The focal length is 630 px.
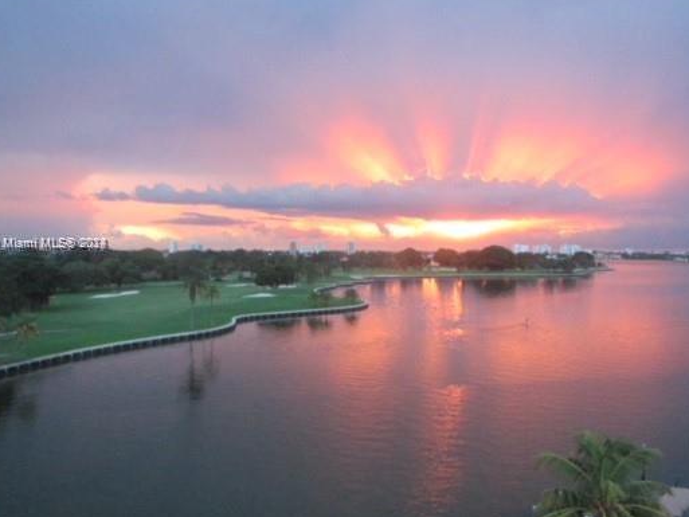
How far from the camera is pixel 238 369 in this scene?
5315 cm

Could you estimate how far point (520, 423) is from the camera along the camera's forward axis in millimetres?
36119

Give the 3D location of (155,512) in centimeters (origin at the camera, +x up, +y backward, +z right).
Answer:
(-998, -2511, -744)

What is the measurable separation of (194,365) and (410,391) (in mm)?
20494

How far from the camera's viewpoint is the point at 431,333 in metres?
72.7

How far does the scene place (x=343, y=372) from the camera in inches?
2016

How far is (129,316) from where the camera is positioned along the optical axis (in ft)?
258

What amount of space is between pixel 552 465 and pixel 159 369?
41835mm

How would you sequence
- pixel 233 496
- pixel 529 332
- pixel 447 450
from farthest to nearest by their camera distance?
pixel 529 332 → pixel 447 450 → pixel 233 496

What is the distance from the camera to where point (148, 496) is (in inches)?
1048

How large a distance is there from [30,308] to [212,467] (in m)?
60.1

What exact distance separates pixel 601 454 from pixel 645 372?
37732 mm

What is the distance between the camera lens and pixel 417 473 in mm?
28720

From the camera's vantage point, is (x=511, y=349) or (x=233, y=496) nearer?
(x=233, y=496)

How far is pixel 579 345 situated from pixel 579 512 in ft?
165

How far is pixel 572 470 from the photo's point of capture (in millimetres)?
16976

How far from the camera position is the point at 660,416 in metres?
37.8

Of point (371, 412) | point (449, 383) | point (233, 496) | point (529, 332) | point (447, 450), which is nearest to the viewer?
point (233, 496)

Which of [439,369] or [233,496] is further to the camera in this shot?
[439,369]

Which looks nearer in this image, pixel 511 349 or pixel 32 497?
pixel 32 497

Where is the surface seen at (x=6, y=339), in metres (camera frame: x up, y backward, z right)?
(-7.52, -59.20, -31.46)

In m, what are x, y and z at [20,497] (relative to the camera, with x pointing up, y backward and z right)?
(-10.02, -26.79, -13.55)

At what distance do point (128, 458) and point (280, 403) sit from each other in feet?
39.6
